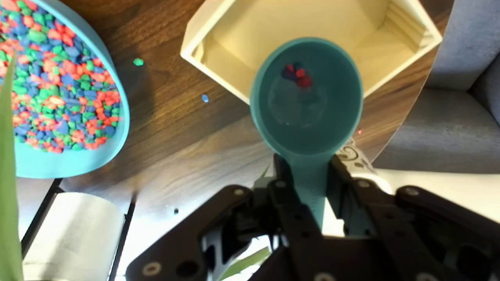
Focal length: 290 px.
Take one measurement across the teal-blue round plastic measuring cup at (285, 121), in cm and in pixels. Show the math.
Actual size: about 5.3 cm
Edge pixels: (250, 109), (345, 142)
Apparent size = sqrt((345 - 250)^2 + (142 - 109)^2) = 101 px
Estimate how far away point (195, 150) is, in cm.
35.0
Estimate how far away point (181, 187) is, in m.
0.40
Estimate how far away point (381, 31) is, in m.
0.25
